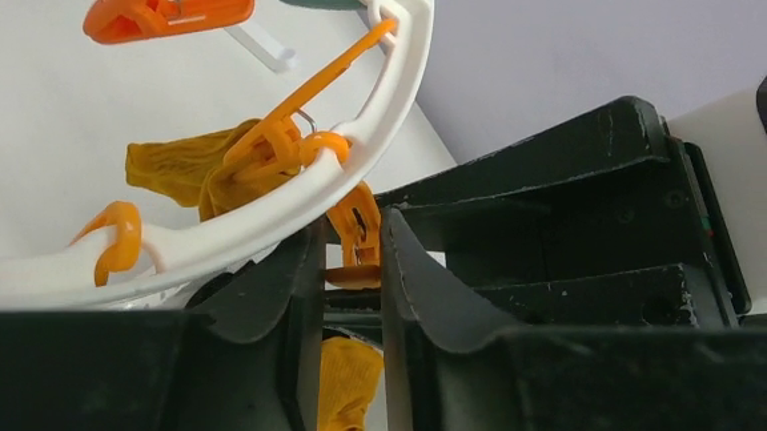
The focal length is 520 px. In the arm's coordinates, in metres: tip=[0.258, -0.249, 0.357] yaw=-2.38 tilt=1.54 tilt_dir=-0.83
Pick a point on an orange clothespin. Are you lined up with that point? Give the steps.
Orange clothespin: at (354, 214)
Spot straight below the gripper: (55, 415)
Error right in the picture ≈ 0.008 m
Error up in the picture ≈ 0.009 m
Picture right, in the arm's axes = (cos(yaw), sin(yaw)) = (cos(-2.38), sin(-2.38)) = (-0.724, -0.690)
Picture up, in the arm's axes = (-sin(yaw), cos(yaw)) = (0.690, -0.724)
Move = error right × picture right + error up × picture up = 0.008 × (-0.724, -0.690) + 0.009 × (0.690, -0.724) = (0.000, -0.012) m
New position = tip + move = (0.258, -0.249) + (0.000, -0.012) = (0.258, -0.261) m
Length of the move = √(0.000² + (-0.012)²) = 0.012 m
Lined up (within 0.02 m)? 0.012 < 0.02, so yes
